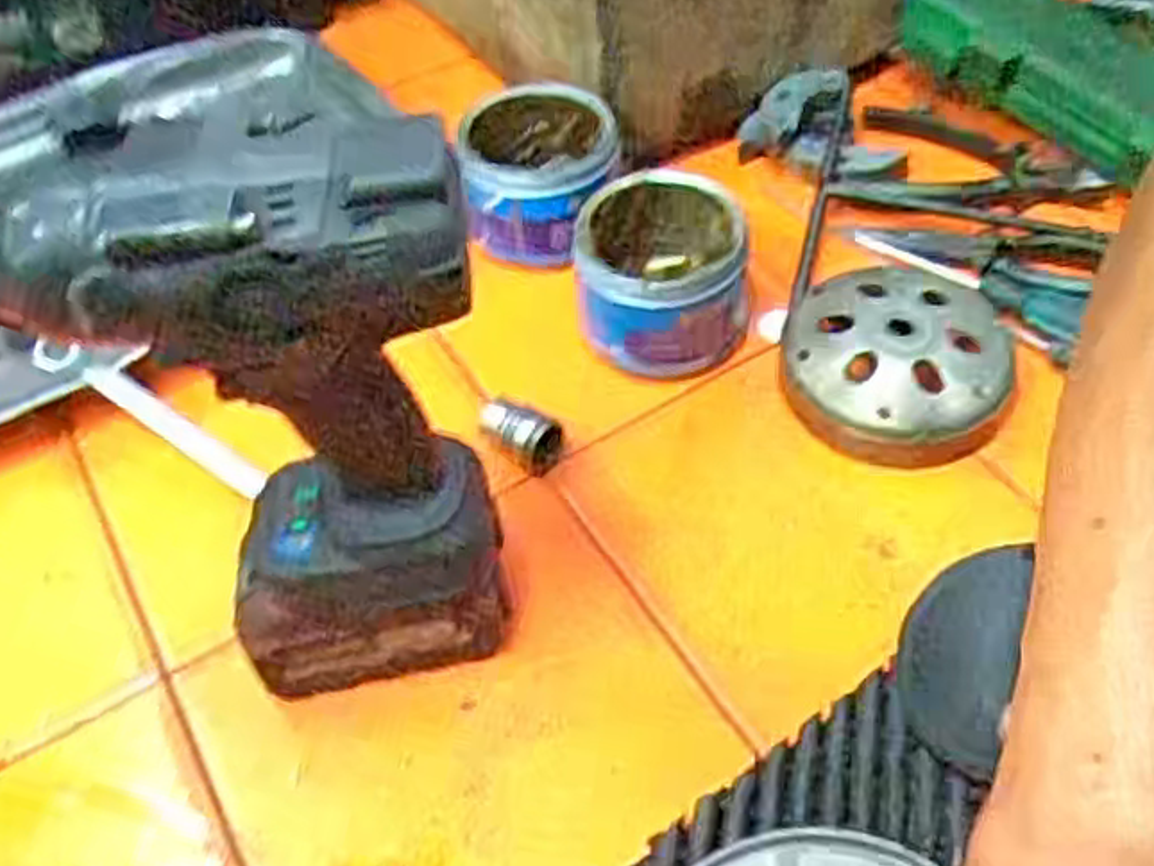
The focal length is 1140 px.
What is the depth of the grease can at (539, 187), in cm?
73.7
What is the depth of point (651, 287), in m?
0.629
